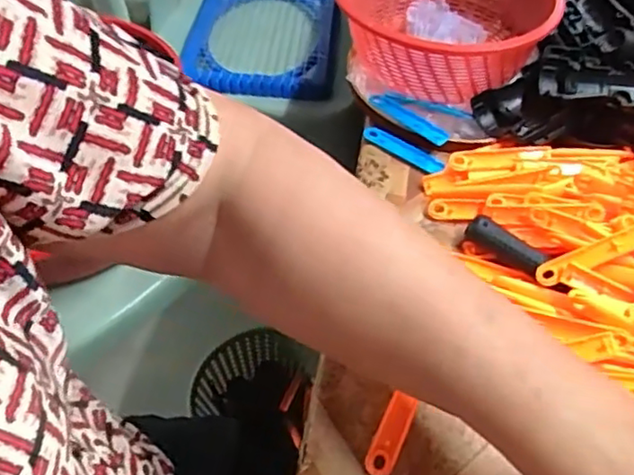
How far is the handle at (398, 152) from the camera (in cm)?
48.2
